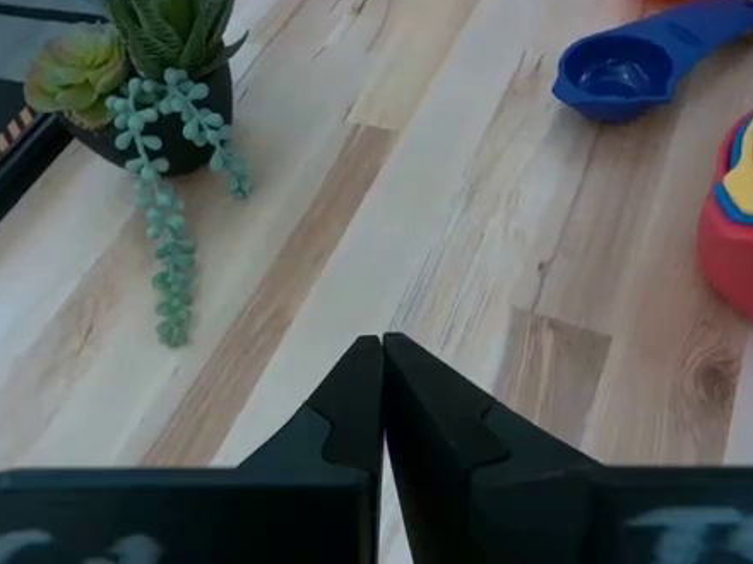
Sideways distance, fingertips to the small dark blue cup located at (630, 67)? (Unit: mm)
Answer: 143 mm right.
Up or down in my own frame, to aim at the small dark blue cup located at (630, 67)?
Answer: Up.
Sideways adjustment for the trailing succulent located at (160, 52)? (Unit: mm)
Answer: 94 mm left.
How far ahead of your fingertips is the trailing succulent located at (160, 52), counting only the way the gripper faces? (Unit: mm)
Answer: Around 196 mm.
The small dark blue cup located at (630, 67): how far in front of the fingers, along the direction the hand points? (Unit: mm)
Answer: Around 200 mm.
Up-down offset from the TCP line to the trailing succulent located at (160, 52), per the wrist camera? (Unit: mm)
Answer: 60 mm up.
